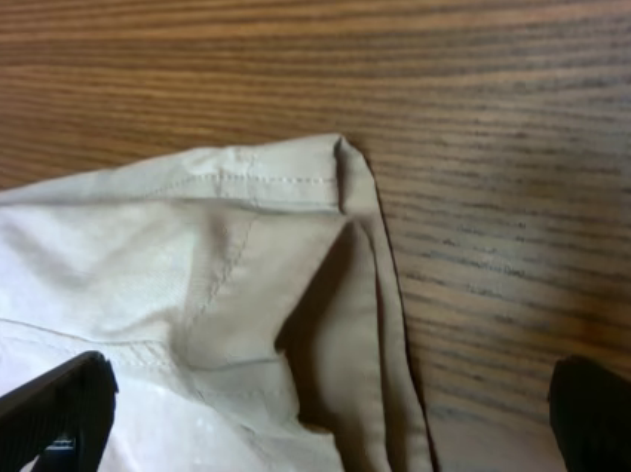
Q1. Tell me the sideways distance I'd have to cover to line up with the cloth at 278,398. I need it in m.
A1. 0.013 metres to the left

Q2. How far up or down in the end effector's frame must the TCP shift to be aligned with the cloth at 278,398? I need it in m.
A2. 0.025 metres down

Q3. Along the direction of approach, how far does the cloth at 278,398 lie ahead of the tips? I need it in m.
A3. 0.019 metres

